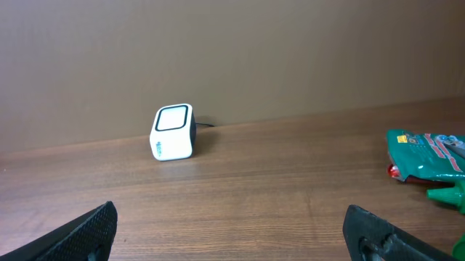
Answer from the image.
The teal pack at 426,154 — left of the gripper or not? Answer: No
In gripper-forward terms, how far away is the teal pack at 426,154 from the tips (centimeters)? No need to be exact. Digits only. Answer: 22
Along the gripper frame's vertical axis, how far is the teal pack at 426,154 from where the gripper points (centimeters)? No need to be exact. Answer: down by 10
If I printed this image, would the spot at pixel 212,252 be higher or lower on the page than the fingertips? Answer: Lower
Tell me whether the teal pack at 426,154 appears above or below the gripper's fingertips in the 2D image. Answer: Above
